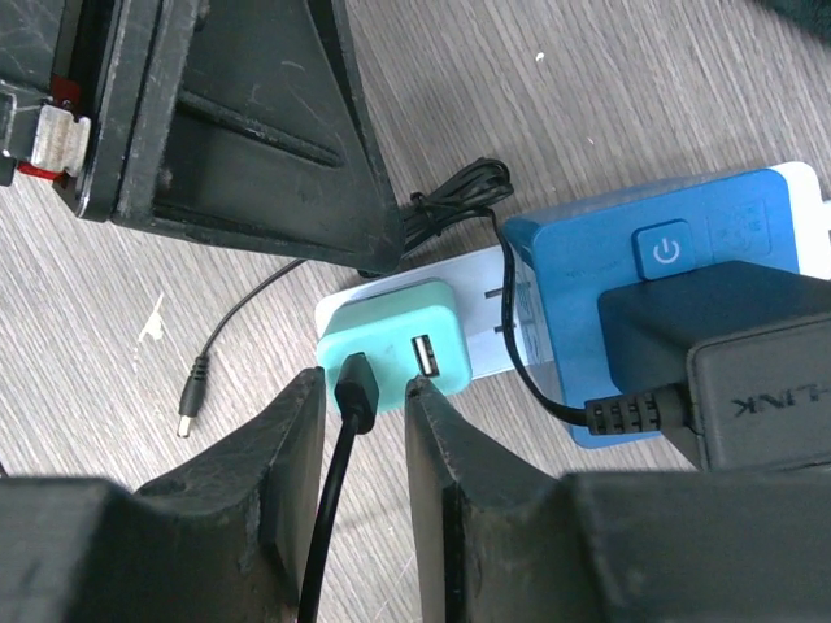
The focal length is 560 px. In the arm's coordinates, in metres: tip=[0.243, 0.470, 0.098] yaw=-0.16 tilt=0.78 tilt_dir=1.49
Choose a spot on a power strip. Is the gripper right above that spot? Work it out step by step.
Power strip: at (768, 227)
Going straight down, the gripper lands at: (362, 386)
Gap right in the picture: about 0.094 m
Gap up in the picture: about 0.040 m
Picture right, in the arm's axes = (cos(yaw), sin(yaw)) = (cos(-0.16), sin(-0.16)) = (0.987, -0.159)
Picture up, in the arm's axes = (-sin(yaw), cos(yaw)) = (0.159, 0.987)
Move = gap right * picture right + gap up * picture up = 0.094 * (0.987, -0.159) + 0.040 * (0.159, 0.987) = (0.099, 0.025) m
Goal = tip + move = (0.243, 0.470) + (0.099, 0.025) = (0.342, 0.495) m
Length of the move = sqrt(0.099^2 + 0.025^2) = 0.102 m
Lined up (within 0.02 m)? 0.102 >= 0.02, so no
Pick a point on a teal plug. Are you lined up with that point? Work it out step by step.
Teal plug: at (401, 325)
Going straight down, the gripper lands at: (362, 386)
Gap right in the picture: about 0.010 m
Gap up in the picture: about 0.016 m
Picture right, in the arm's axes = (cos(yaw), sin(yaw)) = (cos(-0.16), sin(-0.16)) = (0.987, -0.159)
Picture up, in the arm's axes = (-sin(yaw), cos(yaw)) = (0.159, 0.987)
Move = gap right * picture right + gap up * picture up = 0.010 * (0.987, -0.159) + 0.016 * (0.159, 0.987) = (0.012, 0.014) m
Goal = tip + move = (0.243, 0.470) + (0.012, 0.014) = (0.255, 0.484) m
Length of the move = sqrt(0.012^2 + 0.014^2) = 0.018 m
Lined up (within 0.02 m)? 0.018 < 0.02, so yes
